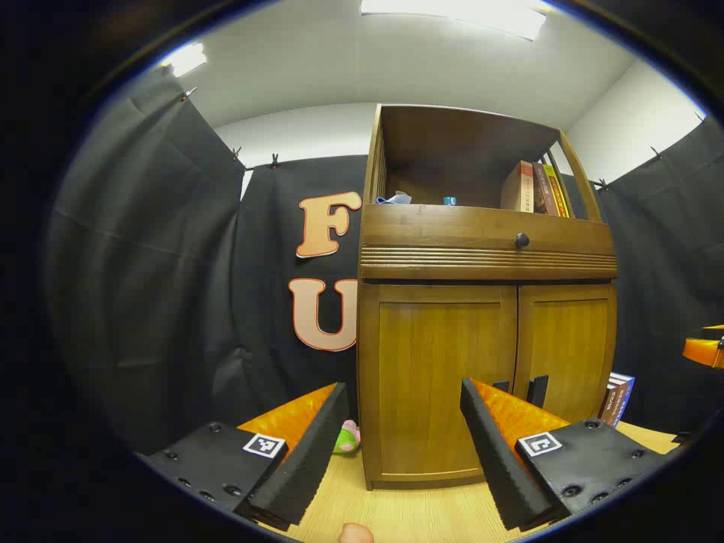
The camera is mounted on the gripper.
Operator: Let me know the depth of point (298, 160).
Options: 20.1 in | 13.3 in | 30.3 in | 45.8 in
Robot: 45.8 in
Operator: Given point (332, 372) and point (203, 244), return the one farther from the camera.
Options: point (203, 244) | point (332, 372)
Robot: point (332, 372)
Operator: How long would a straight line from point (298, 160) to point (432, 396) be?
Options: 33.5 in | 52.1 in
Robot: 52.1 in
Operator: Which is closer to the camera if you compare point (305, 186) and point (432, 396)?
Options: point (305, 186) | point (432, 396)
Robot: point (432, 396)
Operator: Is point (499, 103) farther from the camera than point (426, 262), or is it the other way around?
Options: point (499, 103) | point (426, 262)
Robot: point (499, 103)
